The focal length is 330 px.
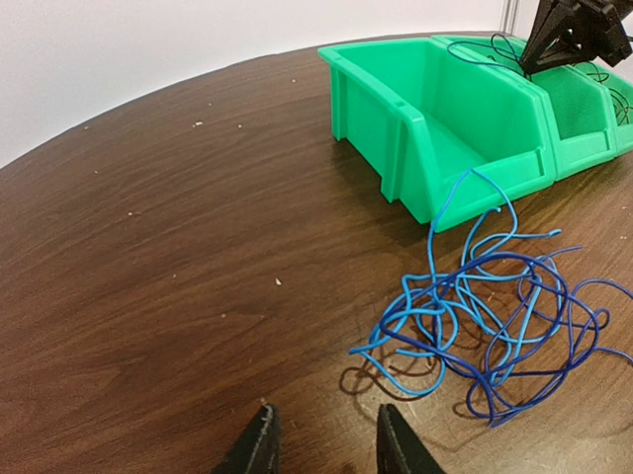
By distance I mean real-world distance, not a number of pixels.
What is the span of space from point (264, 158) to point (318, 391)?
0.663 feet

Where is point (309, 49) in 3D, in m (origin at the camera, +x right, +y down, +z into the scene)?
(-0.025, -0.325, 0.483)

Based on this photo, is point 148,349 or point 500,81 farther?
point 500,81

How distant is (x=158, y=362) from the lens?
16.7 cm

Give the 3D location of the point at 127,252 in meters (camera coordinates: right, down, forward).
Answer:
(-0.149, 0.004, 0.221)

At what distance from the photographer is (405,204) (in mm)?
234

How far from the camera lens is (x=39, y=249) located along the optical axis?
23.0 centimetres

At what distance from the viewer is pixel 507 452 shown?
126mm

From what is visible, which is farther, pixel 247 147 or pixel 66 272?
pixel 247 147

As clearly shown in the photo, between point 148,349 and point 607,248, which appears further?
point 607,248

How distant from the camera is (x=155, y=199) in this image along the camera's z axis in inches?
10.12

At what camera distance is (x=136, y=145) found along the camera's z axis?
1.057 ft

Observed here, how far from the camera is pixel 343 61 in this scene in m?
0.229

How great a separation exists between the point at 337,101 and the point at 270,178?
87 millimetres

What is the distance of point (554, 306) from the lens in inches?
6.87

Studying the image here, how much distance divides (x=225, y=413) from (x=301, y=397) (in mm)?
40

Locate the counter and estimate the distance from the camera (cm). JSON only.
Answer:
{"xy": [148, 247], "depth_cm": 22.3}

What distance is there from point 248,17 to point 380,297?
0.493 m
